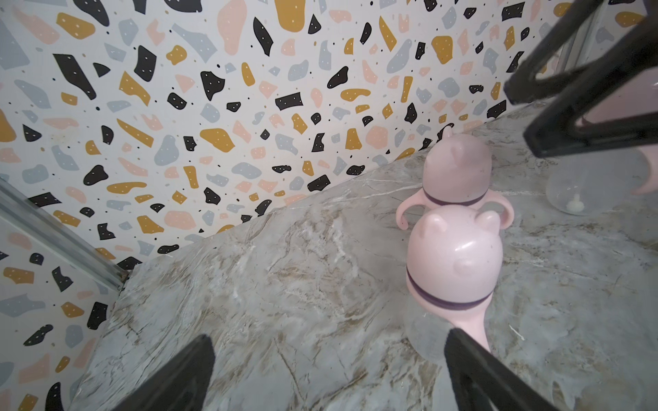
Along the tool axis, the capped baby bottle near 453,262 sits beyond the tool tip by 2.8 inches.
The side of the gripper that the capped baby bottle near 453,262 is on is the right.
